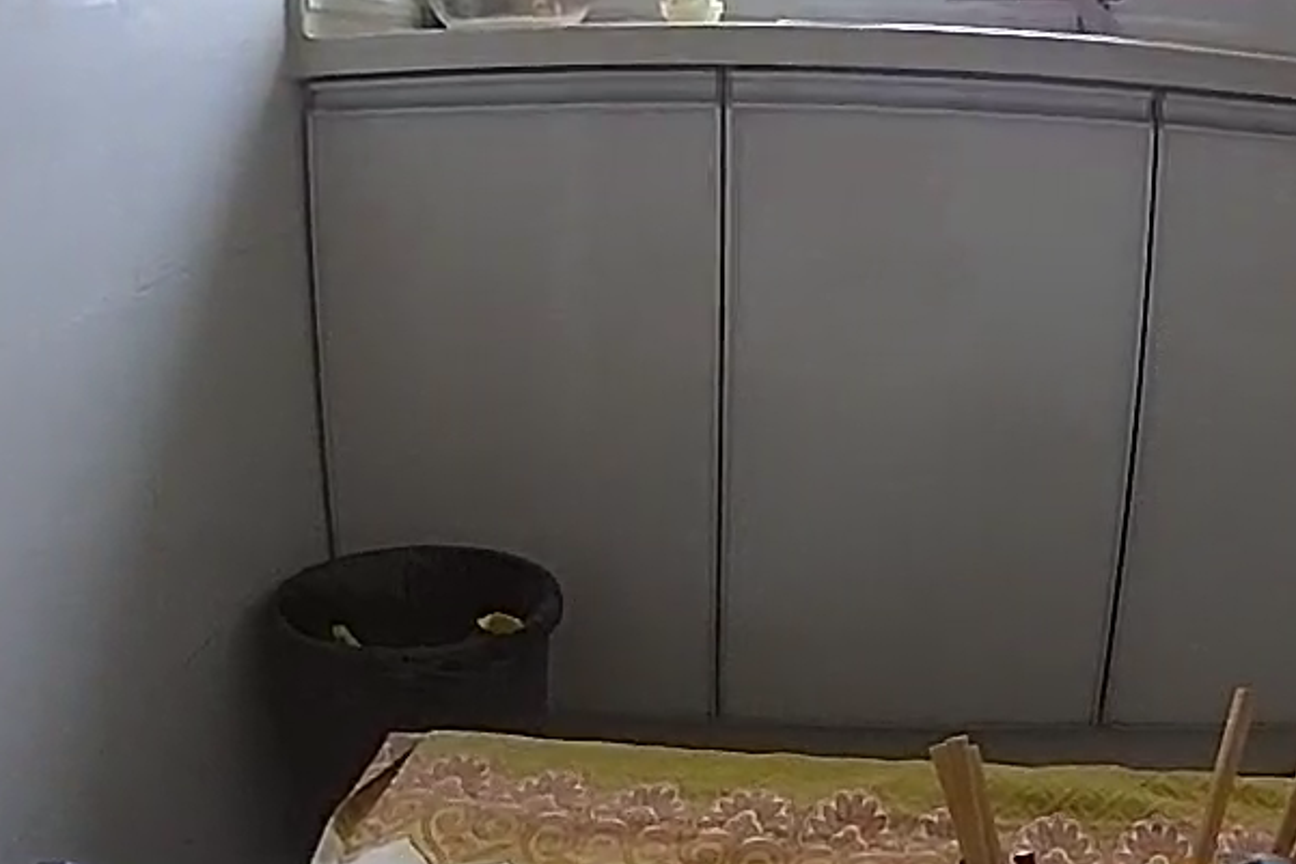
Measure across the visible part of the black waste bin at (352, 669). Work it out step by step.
True span ~ 27.2 cm
Opposite edges: (276, 706), (559, 593)
Span in pixels = sqrt((559 - 276)**2 + (706 - 593)**2) = 305 px
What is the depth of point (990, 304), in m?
1.211
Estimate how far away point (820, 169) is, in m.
1.185
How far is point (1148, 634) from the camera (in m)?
1.307
